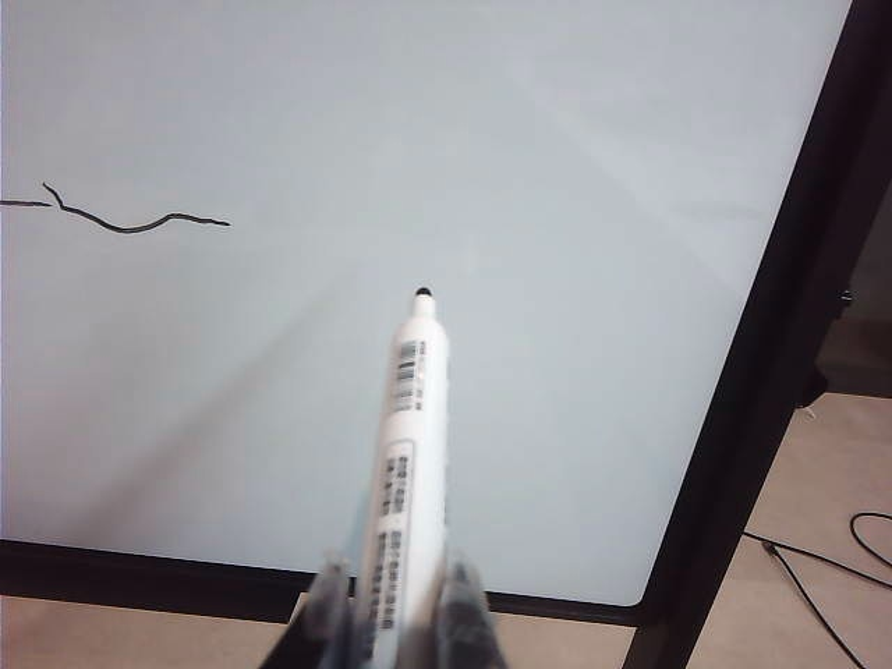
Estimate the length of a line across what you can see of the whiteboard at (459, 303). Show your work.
Actual size ≈ 37.5 cm
Edges: (10, 303), (744, 303)
Size in pixels = 744 - 10 = 734 px
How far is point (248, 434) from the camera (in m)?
0.362
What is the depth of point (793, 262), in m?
0.298
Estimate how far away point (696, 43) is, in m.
0.268
